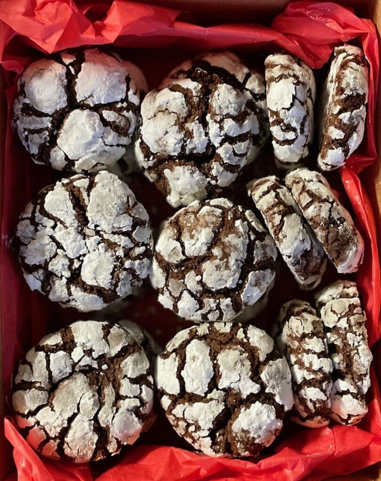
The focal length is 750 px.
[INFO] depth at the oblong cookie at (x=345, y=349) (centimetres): 34.5
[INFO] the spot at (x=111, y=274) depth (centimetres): 34.3
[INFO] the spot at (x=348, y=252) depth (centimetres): 33.9
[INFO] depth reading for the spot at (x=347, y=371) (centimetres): 34.5
